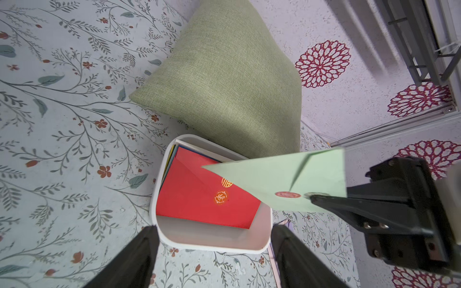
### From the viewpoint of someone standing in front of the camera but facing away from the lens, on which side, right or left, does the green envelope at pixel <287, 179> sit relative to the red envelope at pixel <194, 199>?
right

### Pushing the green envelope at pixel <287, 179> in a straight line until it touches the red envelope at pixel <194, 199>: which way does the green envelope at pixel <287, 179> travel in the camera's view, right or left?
left

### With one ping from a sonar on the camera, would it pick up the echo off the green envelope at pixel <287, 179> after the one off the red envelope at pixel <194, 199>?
no

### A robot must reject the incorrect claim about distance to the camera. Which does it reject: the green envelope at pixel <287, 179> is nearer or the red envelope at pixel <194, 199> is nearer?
the red envelope is nearer

